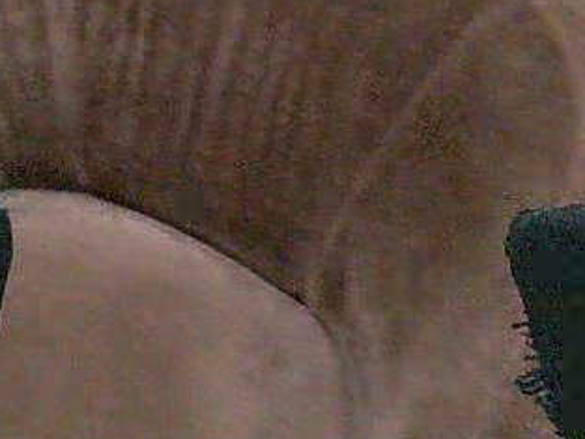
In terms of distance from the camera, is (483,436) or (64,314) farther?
(64,314)

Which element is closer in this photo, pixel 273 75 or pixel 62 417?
pixel 62 417

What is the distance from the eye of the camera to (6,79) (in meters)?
0.741

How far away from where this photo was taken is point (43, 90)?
75.4 centimetres

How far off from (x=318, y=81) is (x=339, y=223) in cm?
12.4

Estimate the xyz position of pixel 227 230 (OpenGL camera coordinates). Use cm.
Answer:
(-6.5, -1.0, -74.8)

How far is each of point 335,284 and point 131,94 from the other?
0.275 meters

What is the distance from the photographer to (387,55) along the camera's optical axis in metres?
0.625

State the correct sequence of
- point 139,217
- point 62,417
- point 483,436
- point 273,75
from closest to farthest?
point 483,436 < point 62,417 < point 273,75 < point 139,217

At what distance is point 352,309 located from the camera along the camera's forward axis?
2.112 feet

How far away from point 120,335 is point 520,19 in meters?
0.408

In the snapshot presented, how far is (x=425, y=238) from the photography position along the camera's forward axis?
0.558m

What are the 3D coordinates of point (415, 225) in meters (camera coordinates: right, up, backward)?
(0.089, -0.003, -0.571)

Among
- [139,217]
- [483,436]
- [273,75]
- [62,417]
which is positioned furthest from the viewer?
[139,217]

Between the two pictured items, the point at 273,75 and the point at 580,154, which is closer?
the point at 580,154

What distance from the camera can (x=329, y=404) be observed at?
0.649 m

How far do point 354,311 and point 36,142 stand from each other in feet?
1.260

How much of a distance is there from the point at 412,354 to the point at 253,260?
255mm

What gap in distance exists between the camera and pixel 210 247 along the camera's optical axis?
0.774 metres

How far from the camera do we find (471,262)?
509 millimetres

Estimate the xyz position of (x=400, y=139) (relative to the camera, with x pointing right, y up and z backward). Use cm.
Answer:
(8.4, 6.4, -60.8)

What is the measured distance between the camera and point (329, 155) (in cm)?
65.4

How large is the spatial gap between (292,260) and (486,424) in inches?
11.53
